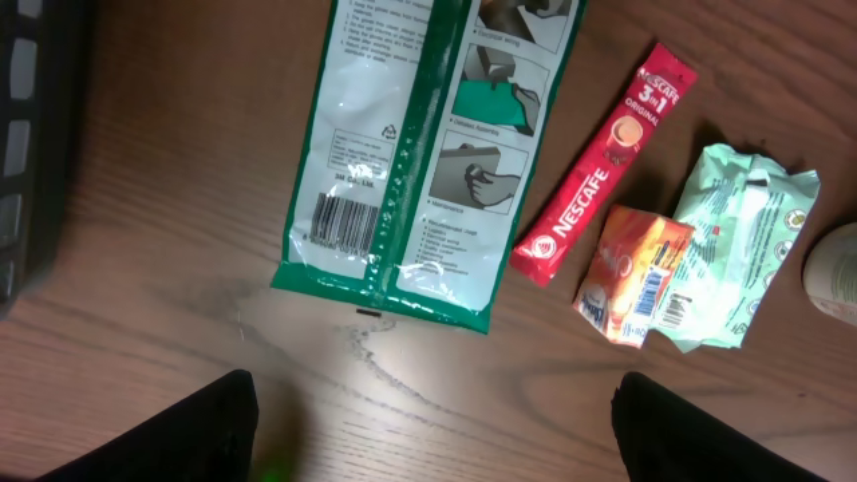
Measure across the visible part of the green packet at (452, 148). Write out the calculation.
True size ≈ 13.0 cm
Edge pixels: (310, 118), (533, 166)
Apparent size = sqrt((533 - 310)^2 + (166 - 118)^2) = 228 px
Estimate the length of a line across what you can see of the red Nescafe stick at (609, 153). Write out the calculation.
True size ≈ 15.4 cm
Edge pixels: (523, 272), (678, 59)
Apparent size = sqrt((678 - 523)^2 + (272 - 59)^2) = 263 px
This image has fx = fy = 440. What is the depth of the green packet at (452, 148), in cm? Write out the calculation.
Distance = focal length * true size / apparent size = 440 * 13.0 / 228 = 25.1 cm
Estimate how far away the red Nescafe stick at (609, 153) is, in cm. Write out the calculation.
Distance = focal length * true size / apparent size = 440 * 15.4 / 263 = 25.8 cm
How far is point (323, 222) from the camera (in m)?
0.256
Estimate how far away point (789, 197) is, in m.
0.256
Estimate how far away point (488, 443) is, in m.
0.314
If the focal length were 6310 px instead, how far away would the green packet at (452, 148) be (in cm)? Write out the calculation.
Distance = focal length * true size / apparent size = 6310 * 13.0 / 228 = 359.8 cm
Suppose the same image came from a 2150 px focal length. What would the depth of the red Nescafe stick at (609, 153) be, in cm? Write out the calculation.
Distance = focal length * true size / apparent size = 2150 * 15.4 / 263 = 125.9 cm
